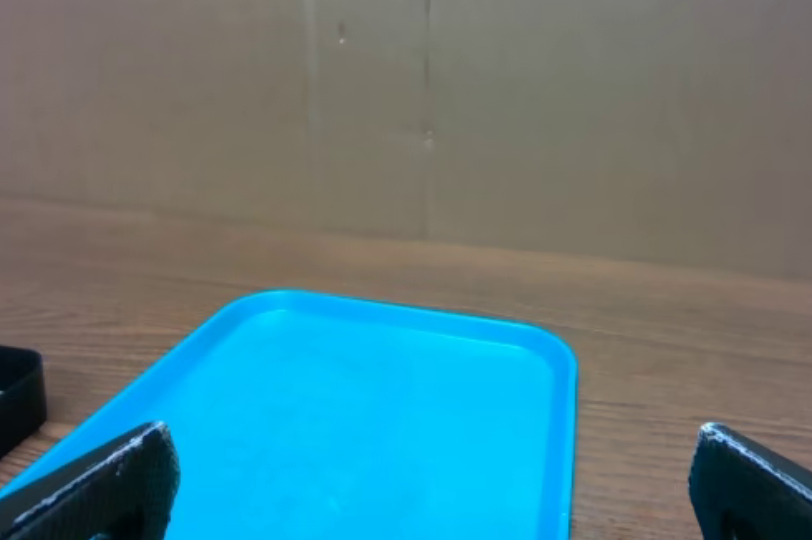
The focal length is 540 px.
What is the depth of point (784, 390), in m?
0.401
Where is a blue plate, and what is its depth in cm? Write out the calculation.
Pixel: (372, 416)
Opposite edges: (85, 422), (574, 422)
Apparent size = 574 - 85 = 489 px
Real size: about 31.6 cm
Distance from the camera = focal length * real size / apparent size = 540 * 31.6 / 489 = 34.9 cm
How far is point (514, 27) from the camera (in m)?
0.544
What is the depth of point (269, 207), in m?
0.694
